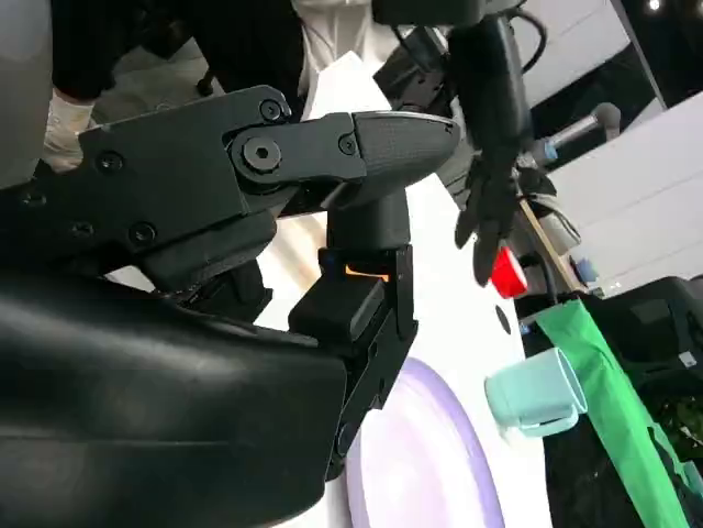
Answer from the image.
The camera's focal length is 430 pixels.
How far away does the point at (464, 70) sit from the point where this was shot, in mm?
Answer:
About 256 millimeters from the camera.
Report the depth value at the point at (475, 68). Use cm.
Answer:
Its depth is about 25.3 centimeters.
